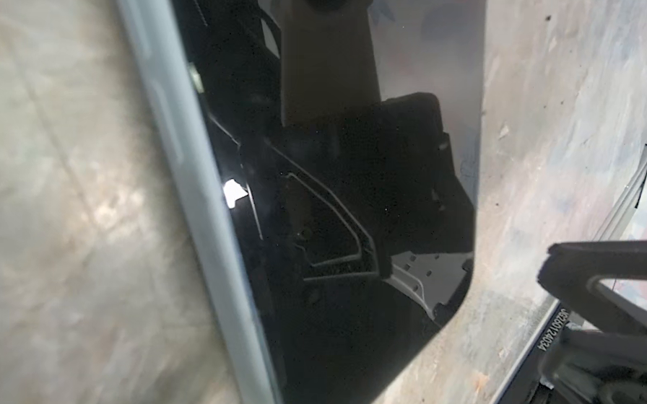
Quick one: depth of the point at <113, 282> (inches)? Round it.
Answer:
Estimated at 3 inches.
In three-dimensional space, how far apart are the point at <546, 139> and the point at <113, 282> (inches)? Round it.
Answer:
Approximately 8 inches.
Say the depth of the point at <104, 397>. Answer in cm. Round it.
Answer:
8 centimeters from the camera.
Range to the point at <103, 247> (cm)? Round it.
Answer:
About 7 centimeters.
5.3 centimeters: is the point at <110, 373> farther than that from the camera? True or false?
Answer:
True
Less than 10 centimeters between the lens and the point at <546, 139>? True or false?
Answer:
False
